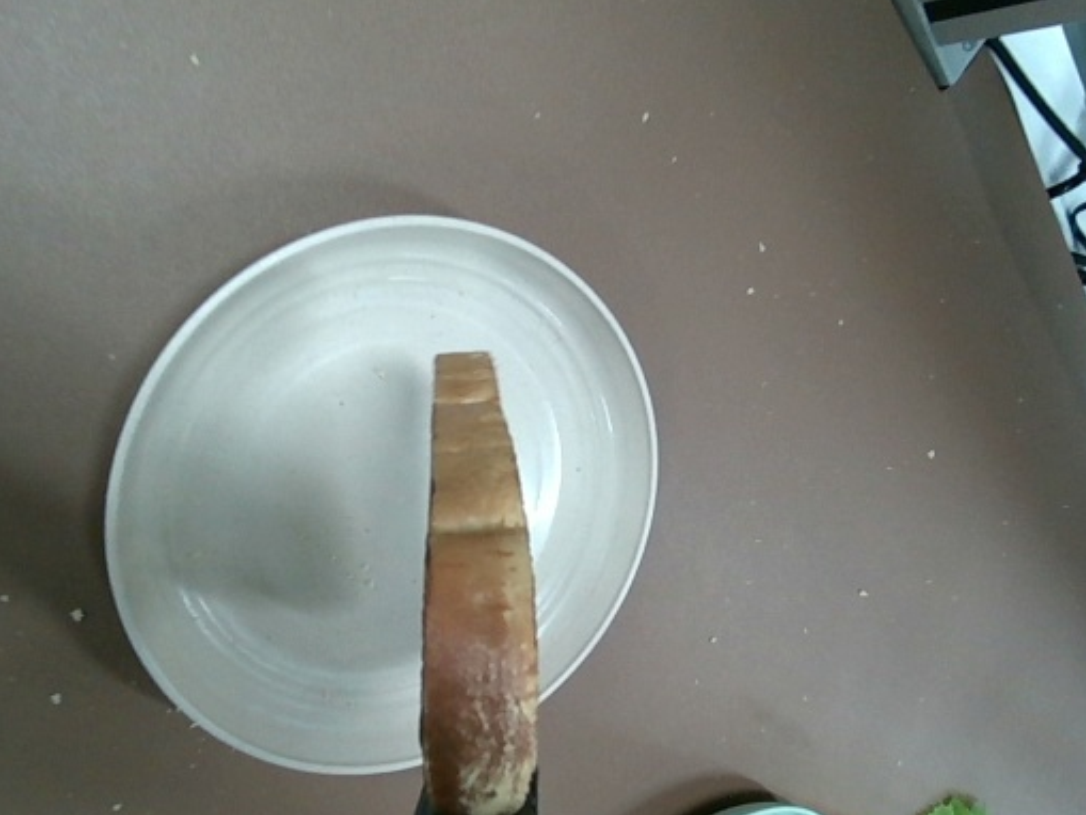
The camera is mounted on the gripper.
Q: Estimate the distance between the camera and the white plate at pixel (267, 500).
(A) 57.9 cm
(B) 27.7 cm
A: B
